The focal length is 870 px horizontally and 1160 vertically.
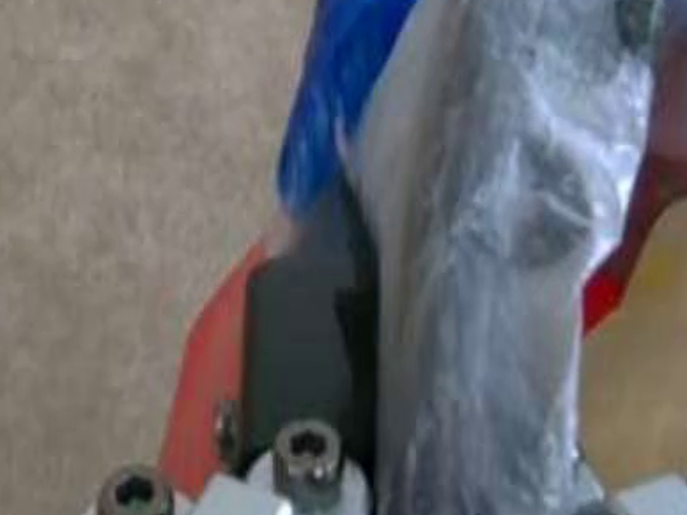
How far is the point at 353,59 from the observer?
0.441ft

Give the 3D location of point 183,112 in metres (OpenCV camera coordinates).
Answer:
(-0.123, -0.083, 0.653)

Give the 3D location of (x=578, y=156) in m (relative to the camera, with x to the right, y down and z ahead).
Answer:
(0.026, -0.009, 0.098)

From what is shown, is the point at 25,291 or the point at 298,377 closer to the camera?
the point at 298,377

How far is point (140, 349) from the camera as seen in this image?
0.557 meters

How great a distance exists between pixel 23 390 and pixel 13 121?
0.150m

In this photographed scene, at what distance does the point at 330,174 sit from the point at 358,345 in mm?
28

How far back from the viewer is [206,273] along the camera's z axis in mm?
605

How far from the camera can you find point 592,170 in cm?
9.8

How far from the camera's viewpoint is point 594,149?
0.098 metres

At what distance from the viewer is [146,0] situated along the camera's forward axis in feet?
2.234

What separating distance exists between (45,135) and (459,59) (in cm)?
53.2

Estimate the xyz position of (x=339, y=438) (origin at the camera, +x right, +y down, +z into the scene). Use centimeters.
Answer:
(-0.1, 1.6, 10.3)

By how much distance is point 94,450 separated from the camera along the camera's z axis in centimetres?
51.5

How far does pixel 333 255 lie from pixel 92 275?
472 millimetres

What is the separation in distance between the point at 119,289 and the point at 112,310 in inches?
0.53

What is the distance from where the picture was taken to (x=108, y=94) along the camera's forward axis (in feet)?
2.052

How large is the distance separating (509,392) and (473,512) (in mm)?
10

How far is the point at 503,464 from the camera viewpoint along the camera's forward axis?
0.095 m
